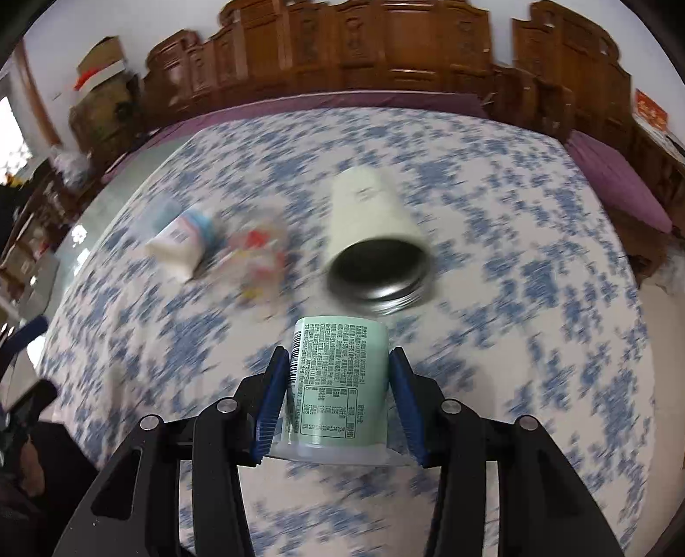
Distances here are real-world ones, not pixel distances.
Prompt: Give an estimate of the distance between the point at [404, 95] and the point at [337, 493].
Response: Measured point to point, the point at [404, 95] and the point at [337, 493] are 120.8 cm apart.

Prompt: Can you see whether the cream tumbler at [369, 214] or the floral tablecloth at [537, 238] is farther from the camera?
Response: As for the cream tumbler at [369, 214] and the floral tablecloth at [537, 238], the farther away is the floral tablecloth.

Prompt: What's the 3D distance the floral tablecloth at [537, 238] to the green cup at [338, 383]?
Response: The real-world distance between the floral tablecloth at [537, 238] and the green cup at [338, 383] is approximately 30.9 cm.

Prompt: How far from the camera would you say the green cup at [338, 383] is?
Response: The green cup at [338, 383] appears at a camera distance of 10.1 cm.

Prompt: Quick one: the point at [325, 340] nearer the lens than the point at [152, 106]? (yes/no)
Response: yes

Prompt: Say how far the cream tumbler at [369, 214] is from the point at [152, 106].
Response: Measured in 3D, the distance from the cream tumbler at [369, 214] to the point at [152, 106] is 213.5 cm.

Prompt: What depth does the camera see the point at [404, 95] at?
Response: The z-distance from the camera to the point at [404, 95] is 90.1 cm.

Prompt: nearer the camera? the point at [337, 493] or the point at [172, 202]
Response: The point at [337, 493] and the point at [172, 202] differ in depth, and the closer of them is the point at [337, 493].

